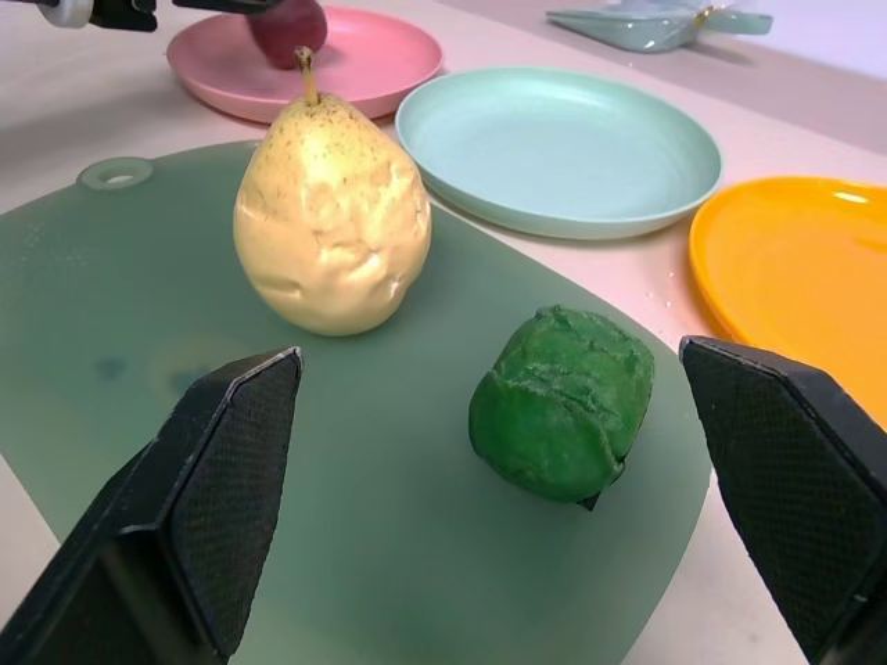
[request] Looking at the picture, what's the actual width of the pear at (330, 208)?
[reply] 6.6 cm
